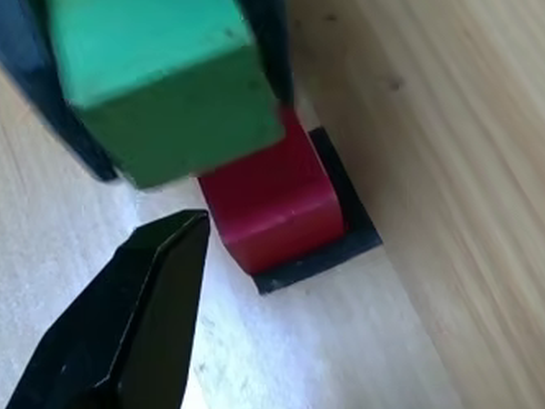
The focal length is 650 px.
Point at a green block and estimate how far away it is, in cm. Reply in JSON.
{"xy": [166, 84], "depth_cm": 14.7}
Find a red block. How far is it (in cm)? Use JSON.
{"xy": [271, 199], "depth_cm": 21.1}
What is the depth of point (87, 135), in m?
0.157
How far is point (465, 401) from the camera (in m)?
0.217
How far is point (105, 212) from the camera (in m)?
0.253
